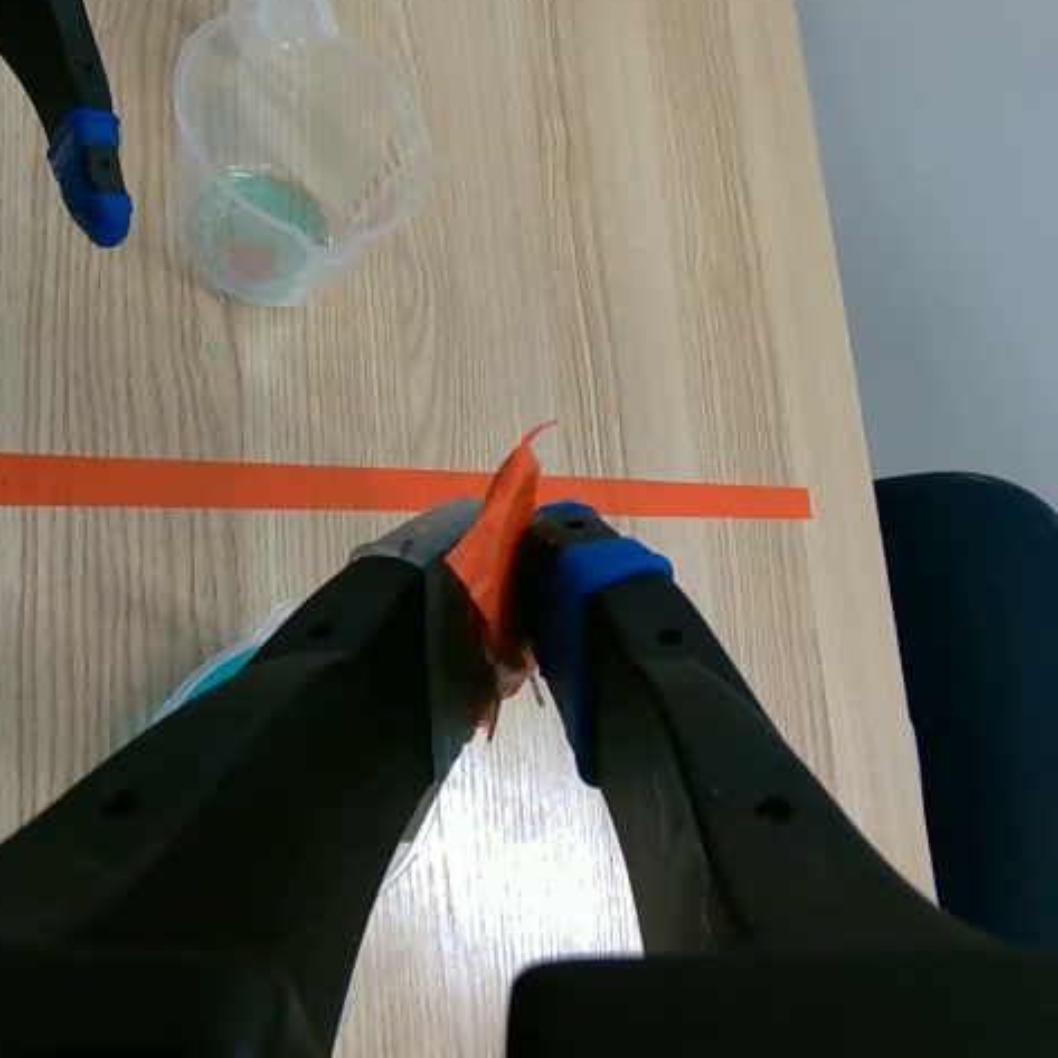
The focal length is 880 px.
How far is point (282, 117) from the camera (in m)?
0.410
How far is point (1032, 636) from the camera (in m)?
0.569
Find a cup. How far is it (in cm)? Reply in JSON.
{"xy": [303, 139], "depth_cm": 41.4}
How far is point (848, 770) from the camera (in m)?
0.535
